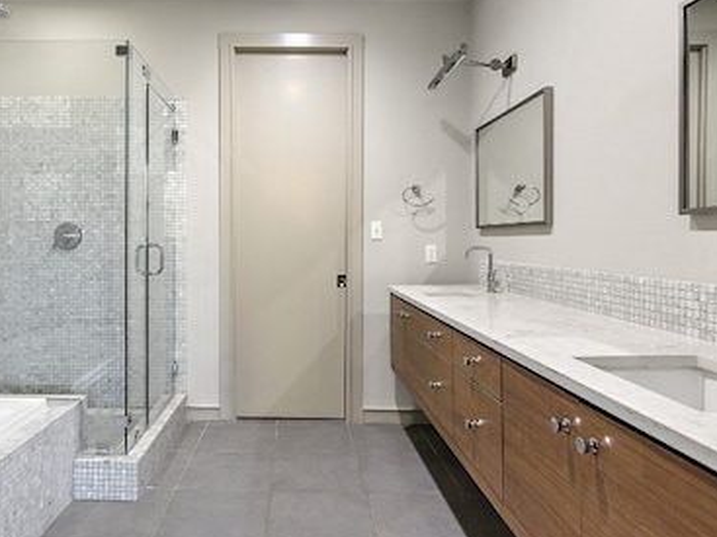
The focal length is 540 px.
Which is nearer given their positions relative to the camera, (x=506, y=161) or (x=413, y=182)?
(x=506, y=161)

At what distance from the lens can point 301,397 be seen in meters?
3.35

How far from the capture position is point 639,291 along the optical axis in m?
1.84

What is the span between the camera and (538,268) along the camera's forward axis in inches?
98.9

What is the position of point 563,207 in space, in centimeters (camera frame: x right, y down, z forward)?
(82, -25, 234)

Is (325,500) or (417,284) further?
(417,284)

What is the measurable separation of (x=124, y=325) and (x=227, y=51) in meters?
1.73

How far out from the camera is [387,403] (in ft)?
11.1

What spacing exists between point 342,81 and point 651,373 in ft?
8.22

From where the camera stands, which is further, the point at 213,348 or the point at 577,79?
the point at 213,348

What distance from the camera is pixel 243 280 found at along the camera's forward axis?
129 inches

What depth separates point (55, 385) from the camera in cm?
258

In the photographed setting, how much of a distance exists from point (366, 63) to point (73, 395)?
2.46 meters

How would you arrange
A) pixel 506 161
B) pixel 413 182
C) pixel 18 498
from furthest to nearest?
pixel 413 182 > pixel 506 161 > pixel 18 498

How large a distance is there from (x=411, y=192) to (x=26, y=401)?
232 centimetres

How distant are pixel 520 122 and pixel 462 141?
72 centimetres

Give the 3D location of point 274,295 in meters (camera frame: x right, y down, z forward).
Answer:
(-0.53, 0.17, 3.30)

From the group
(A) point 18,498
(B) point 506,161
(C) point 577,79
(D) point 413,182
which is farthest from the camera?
(D) point 413,182

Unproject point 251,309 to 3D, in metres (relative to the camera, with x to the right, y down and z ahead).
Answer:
(-0.67, 0.25, 3.29)

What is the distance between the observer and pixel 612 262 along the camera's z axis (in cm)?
200

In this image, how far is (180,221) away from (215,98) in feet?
2.53

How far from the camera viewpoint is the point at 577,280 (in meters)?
2.20

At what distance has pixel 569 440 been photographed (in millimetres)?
1189
